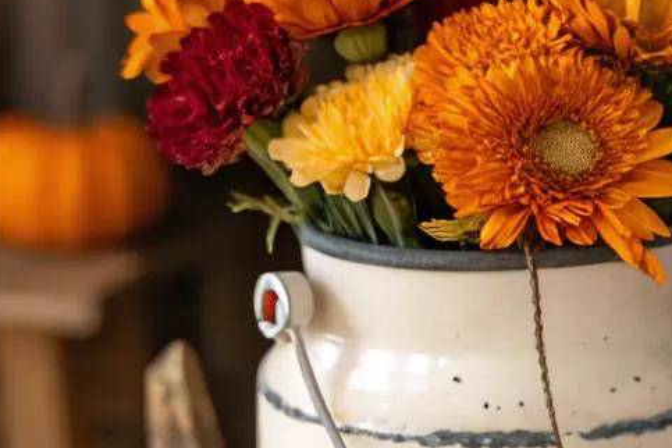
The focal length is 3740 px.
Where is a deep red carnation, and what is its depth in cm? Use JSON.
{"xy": [221, 85], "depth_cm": 117.3}
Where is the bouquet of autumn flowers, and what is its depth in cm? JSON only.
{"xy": [508, 14], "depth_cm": 115.0}
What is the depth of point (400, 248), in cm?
119.3
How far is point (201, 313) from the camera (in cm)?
289.9
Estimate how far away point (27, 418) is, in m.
2.713
